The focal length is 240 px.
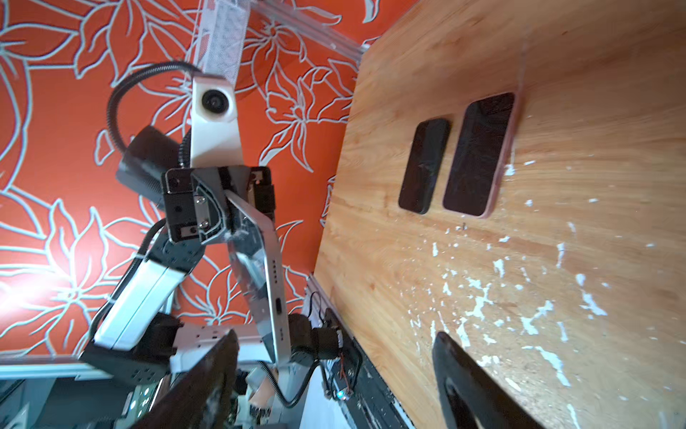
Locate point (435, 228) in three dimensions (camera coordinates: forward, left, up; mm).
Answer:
(373, -155, -30)

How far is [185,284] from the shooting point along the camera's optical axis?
72.5 centimetres

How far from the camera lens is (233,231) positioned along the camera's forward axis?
0.176 m

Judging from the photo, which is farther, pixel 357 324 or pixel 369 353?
pixel 357 324

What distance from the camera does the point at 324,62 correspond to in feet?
2.615

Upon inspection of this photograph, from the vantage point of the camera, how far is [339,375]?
527 millimetres

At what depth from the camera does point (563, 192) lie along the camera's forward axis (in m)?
0.234

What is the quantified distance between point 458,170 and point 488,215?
7.5 centimetres

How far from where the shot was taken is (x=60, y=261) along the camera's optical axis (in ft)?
2.017

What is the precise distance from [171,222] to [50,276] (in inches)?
27.87

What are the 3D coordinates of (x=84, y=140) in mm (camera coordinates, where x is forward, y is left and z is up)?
(603, 631, 158)

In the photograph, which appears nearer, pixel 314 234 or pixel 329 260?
pixel 329 260

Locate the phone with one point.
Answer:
[260, 267]

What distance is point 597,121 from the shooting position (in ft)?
0.727

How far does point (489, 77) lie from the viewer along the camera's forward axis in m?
0.334

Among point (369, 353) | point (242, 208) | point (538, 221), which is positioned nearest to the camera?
point (242, 208)

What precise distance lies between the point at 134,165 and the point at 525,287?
1.423 ft

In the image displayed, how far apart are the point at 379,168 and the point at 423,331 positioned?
32.9 centimetres
